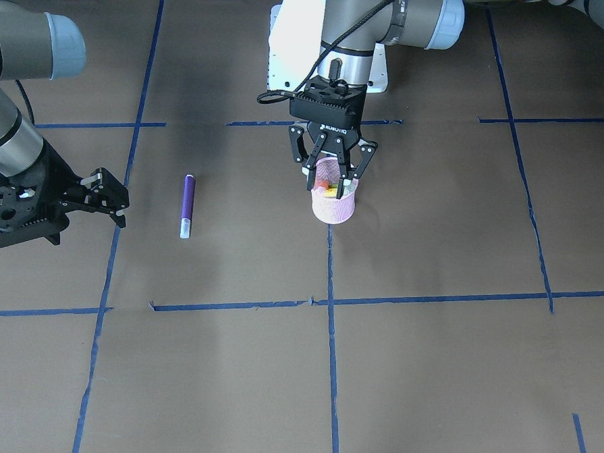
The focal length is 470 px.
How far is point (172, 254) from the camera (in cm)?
85.8
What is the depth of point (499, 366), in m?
0.805
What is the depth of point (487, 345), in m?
0.813
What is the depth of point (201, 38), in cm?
107.6
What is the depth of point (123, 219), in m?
0.660
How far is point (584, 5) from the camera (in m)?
0.806
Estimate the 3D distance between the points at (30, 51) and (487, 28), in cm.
95.9
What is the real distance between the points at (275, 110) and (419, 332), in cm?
56.1
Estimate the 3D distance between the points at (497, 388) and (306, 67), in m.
0.769
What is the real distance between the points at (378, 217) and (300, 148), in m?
0.243
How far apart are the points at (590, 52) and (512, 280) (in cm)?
64.3
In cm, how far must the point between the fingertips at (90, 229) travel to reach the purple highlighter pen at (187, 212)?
22.7
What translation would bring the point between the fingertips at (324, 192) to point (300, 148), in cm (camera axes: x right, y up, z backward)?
-3.5, 6.4, 3.7
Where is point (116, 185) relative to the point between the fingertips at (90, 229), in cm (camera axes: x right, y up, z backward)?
6.7, 5.6, 5.6
